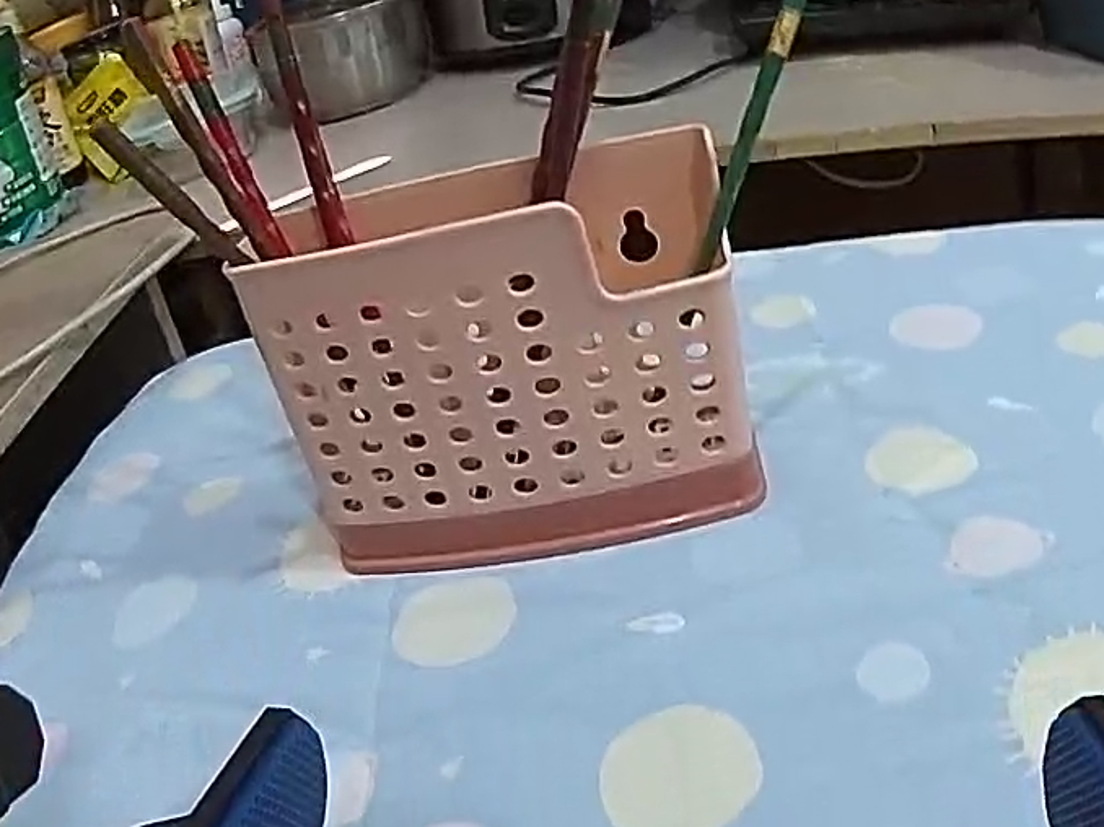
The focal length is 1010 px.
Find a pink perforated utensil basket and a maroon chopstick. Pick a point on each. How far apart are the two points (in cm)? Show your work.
Pink perforated utensil basket: at (505, 376), depth ≈ 36.9 cm
Maroon chopstick: at (560, 111), depth ≈ 36.5 cm
Offset across the image ≈ 10.3 cm
Depth offset = 36.9 - 36.5 = 0.4 cm
Straight-line distance = √(offset across the image² + depth offset²) = √(10.3² + 0.4²) = 10.3 cm
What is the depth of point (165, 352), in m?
0.740
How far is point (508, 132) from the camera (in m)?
0.787
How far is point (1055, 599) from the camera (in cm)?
34.6
